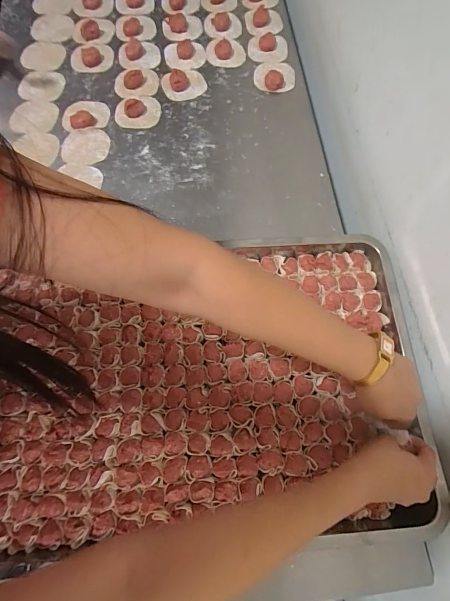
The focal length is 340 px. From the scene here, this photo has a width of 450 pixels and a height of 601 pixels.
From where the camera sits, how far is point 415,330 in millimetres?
479

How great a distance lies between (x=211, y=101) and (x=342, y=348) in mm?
573

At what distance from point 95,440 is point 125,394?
0.064 metres

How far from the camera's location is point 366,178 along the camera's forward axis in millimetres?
573

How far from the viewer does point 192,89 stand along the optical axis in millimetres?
676

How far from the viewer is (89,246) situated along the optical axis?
216mm

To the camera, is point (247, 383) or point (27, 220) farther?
point (247, 383)

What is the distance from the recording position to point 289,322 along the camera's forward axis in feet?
0.959

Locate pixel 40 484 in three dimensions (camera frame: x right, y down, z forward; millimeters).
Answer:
(-221, 221, 407)

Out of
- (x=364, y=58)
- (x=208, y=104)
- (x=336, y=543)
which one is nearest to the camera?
(x=336, y=543)

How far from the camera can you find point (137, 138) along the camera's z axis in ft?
2.054

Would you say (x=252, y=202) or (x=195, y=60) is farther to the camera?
(x=195, y=60)

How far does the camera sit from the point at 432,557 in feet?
1.392

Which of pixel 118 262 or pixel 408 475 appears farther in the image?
pixel 408 475

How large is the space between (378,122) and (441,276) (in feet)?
0.860

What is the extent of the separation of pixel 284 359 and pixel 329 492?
0.178 metres

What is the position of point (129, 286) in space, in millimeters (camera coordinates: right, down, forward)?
(-69, -10, 245)

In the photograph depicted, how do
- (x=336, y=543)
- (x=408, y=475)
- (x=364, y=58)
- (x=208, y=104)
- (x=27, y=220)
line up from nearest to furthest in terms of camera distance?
(x=27, y=220) < (x=408, y=475) < (x=336, y=543) < (x=364, y=58) < (x=208, y=104)

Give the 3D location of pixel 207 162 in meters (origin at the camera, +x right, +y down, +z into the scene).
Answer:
(-0.032, -0.247, 0.611)

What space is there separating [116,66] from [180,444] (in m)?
0.719

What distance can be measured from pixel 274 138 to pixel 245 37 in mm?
272

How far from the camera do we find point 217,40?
715 millimetres

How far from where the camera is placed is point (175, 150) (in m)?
0.620
